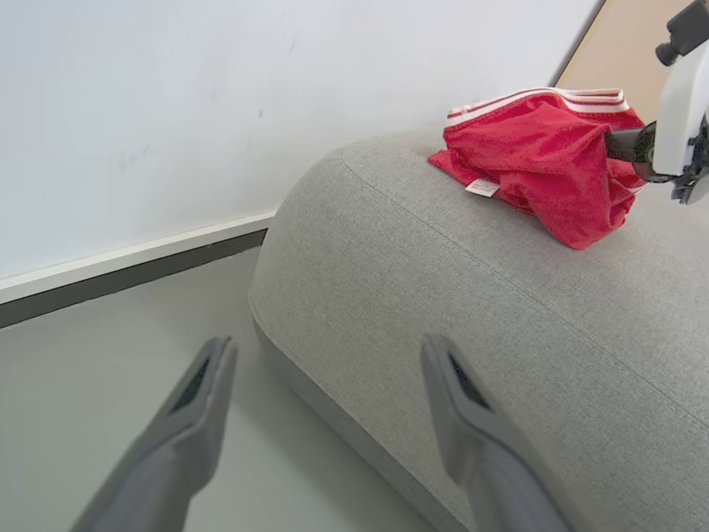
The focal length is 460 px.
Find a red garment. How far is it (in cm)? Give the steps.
Pixel: (524, 138)
Edges: (482, 102), (635, 192)
Apparent size = sqrt((635 - 482)^2 + (192 - 102)^2) = 178 px
True size: about 15.3 cm
Depth = focal length * true size / apparent size = 460 * 15.3 / 178 = 39.5 cm
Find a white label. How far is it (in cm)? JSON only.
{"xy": [482, 187], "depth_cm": 41.8}
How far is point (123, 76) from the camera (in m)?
0.48
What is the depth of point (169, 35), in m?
0.48
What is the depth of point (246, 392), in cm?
61.6
